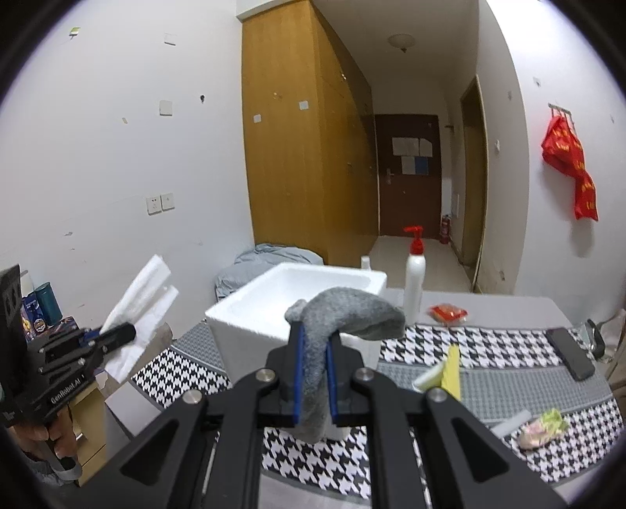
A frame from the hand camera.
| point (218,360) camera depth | 1.3 ft |
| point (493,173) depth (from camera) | 4.6 ft |
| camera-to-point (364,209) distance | 9.0 ft |
